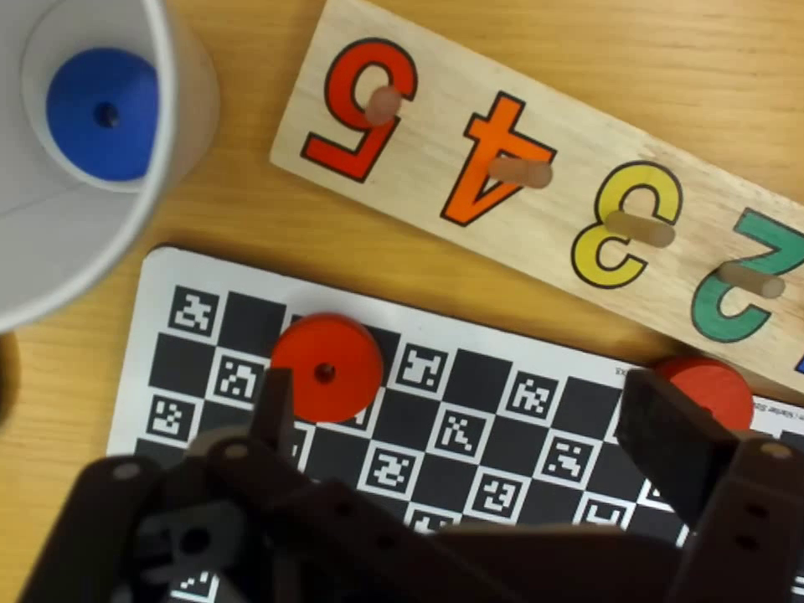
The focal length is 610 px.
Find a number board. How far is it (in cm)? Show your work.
Pixel: (566, 196)
Edges: (556, 287), (631, 127)
Apparent size = √((631 - 556)² + (287 - 127)²) = 177 px
True size ≈ 5.3 cm
Depth = focal length × true size / apparent size = 610 × 5.3 / 177 = 18.3 cm
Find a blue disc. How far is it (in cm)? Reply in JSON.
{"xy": [85, 117], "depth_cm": 18.2}
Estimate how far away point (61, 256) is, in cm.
13.4
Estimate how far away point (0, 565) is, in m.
0.248
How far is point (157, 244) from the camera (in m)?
0.207
